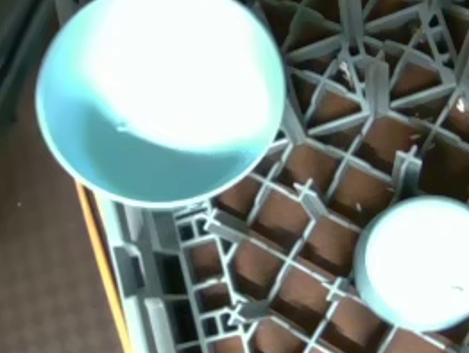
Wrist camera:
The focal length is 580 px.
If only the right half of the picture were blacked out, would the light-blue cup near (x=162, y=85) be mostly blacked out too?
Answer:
No.
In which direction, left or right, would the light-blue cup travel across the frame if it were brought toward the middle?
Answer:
Right.
